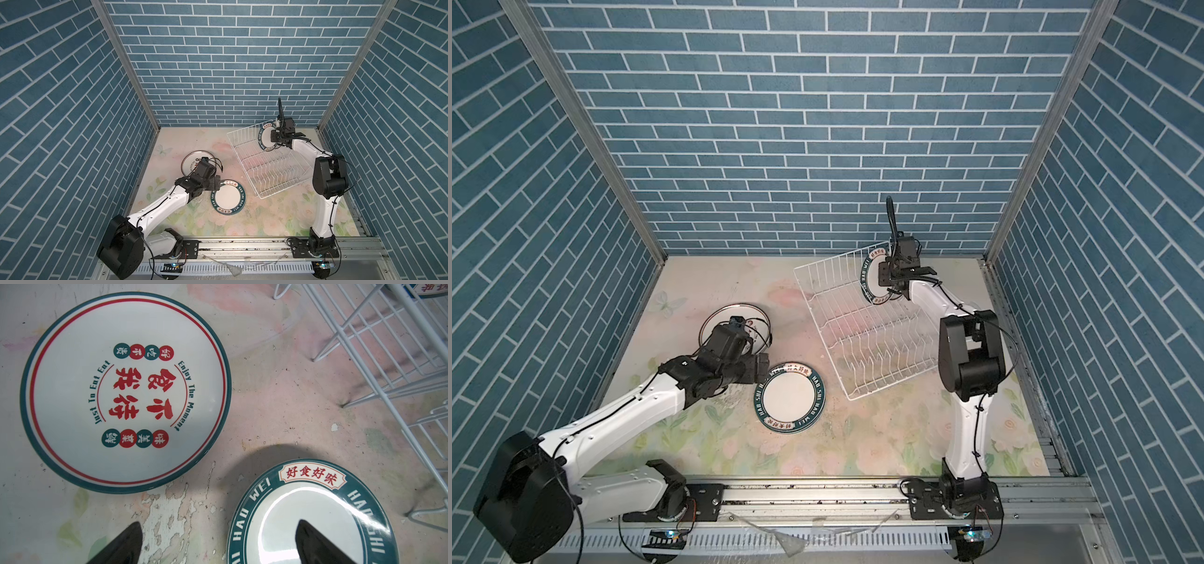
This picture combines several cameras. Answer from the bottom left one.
(1) How much distance separates the camera from point (98, 487)?
Solution: 13.9 centimeters or so.
(2) The table at (279, 393) farther than point (300, 516) by?
Solution: About 3.1 centimeters.
(3) distance camera point (57, 369)
Solution: 16.5 centimeters, roughly.
(4) Depth comparison between point (331, 383) and point (156, 508): which is farther?
Solution: Point (331, 383) sits farther back.
(5) How far away does point (280, 304) sit from the point where this was shot?
Solution: I'd say 24.7 centimeters.
(6) Distance of point (331, 383) relative to the table at (279, 393)?
Solution: They're about 8.2 centimeters apart.
(7) Report the depth value at point (66, 352).
Solution: Looks like 16.9 centimeters.
